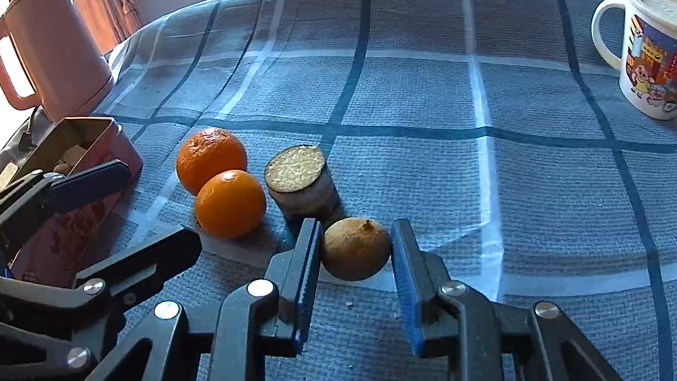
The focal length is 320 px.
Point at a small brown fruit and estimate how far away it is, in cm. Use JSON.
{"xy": [356, 248], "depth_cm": 10.9}
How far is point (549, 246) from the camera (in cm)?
12.9
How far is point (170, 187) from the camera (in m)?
0.199
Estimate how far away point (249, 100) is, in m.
0.265
